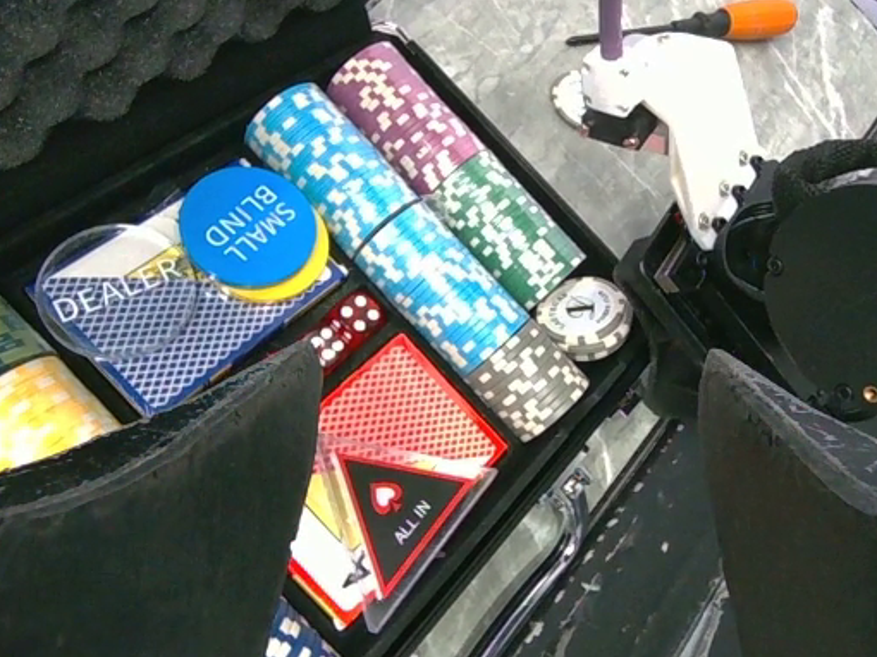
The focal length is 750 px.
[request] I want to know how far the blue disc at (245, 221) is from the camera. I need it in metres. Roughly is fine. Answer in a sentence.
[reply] The blue disc at (245, 221) sits 0.28 metres from the camera.
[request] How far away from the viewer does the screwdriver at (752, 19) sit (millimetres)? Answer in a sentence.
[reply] The distance from the camera to the screwdriver at (752, 19) is 505 millimetres.
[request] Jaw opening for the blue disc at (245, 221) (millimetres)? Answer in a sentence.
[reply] Width-wise, the blue disc at (245, 221) comes in at 49 millimetres.
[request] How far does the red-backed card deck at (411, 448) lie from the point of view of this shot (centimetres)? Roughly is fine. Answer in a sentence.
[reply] The depth of the red-backed card deck at (411, 448) is 29 centimetres.
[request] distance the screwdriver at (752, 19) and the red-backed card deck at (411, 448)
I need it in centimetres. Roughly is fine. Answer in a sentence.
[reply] The vector from the screwdriver at (752, 19) to the red-backed card deck at (411, 448) has a length of 38 centimetres.
